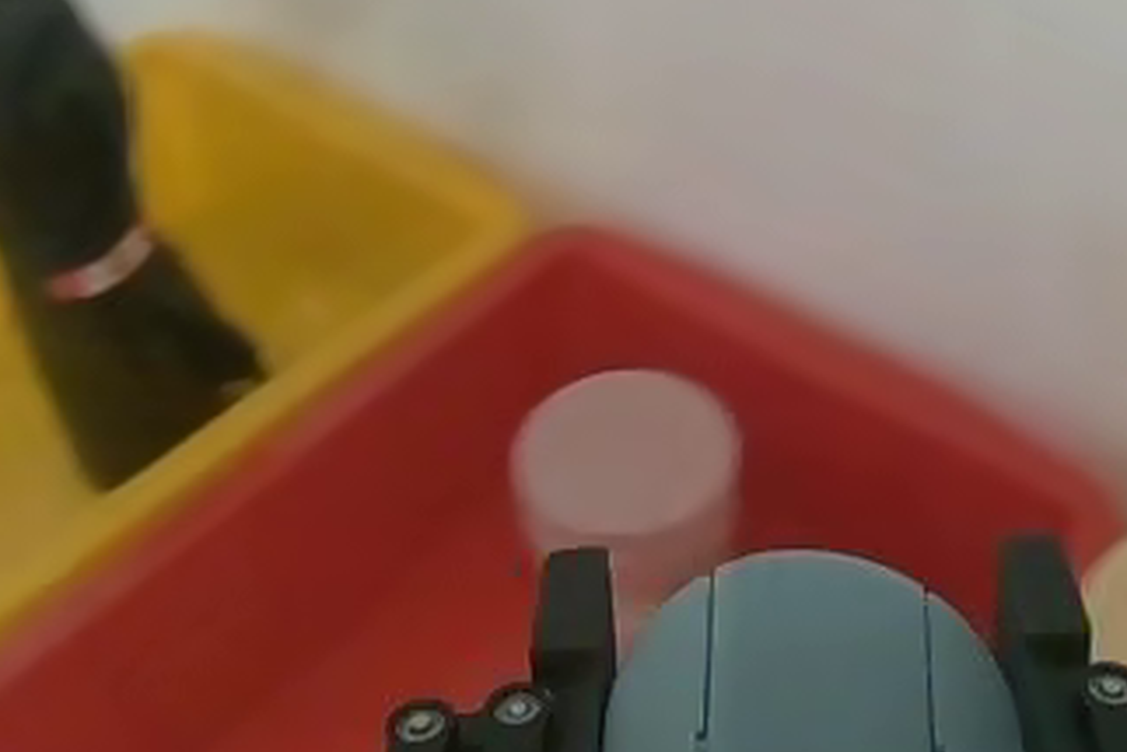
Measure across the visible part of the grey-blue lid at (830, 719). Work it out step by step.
True size ≈ 4.6 cm
Edge pixels: (608, 730), (1017, 710)
Size in the image = √((1017 − 608)² + (730 − 710)²) = 409 px
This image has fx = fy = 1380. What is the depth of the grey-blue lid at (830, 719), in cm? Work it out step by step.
Distance from the camera = focal length × true size ÷ size in the image = 1380 × 4.6 ÷ 409 = 15.5 cm
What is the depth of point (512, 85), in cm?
40.6
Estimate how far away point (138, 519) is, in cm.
31.3
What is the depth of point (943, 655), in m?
0.156
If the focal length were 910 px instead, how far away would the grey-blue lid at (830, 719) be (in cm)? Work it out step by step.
Distance from the camera = focal length × true size ÷ size in the image = 910 × 4.6 ÷ 409 = 10.2 cm
